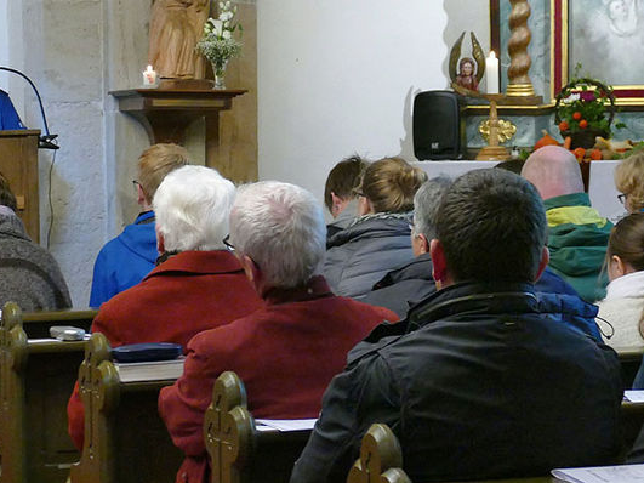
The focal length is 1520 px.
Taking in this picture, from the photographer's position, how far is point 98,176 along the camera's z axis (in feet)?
27.9

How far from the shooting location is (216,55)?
820cm

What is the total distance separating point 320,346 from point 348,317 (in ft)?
0.34

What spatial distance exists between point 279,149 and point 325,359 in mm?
6698

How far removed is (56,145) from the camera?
791 centimetres

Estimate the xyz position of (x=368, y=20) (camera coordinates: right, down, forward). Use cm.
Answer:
(31, -146, 1004)

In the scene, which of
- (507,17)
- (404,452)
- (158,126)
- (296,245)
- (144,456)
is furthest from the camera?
(507,17)

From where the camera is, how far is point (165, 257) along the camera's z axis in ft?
13.5

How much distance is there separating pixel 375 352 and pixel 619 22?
7723mm

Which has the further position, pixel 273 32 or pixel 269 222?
pixel 273 32

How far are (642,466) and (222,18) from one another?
20.2 ft

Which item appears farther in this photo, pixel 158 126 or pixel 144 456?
pixel 158 126

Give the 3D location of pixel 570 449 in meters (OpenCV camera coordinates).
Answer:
(0.42, 0.35, 2.58)

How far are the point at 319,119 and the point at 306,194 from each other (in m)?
6.63

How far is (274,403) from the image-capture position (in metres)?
3.09

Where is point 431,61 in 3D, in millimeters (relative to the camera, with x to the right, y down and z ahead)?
(732, -1208, 10194)

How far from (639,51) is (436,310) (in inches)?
300

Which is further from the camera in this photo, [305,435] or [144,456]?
[144,456]

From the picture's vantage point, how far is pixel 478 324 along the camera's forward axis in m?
2.54

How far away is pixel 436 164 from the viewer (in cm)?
918

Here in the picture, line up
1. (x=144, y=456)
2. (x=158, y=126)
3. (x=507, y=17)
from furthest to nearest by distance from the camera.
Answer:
(x=507, y=17), (x=158, y=126), (x=144, y=456)

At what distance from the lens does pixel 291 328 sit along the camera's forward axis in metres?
3.13

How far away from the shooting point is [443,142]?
953 cm
